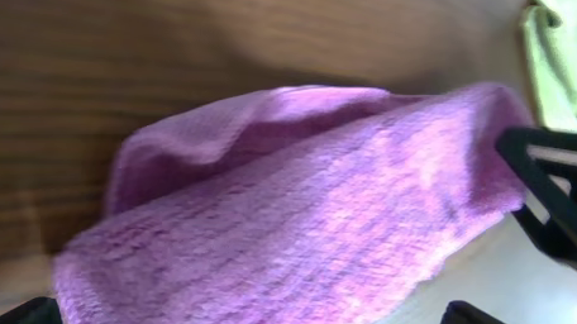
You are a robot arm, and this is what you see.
From the viewpoint of this photo, point (x=4, y=90) is 103 mm away.
Point (x=133, y=217) has a depth from the camera of 108 mm.
The segment joining point (x=366, y=262) and point (x=136, y=211) has a length of 91 mm.
The estimated depth of point (x=136, y=211) from the camera is 110 mm.
